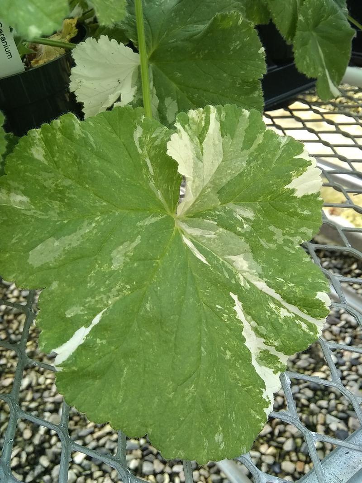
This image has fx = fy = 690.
What distance separates the white leaf at x=103, y=74 from the camera? A rough figure will do.

38 cm

Let's figure out how wide the white leaf at x=103, y=74 is. A rough figure will do.

4 cm

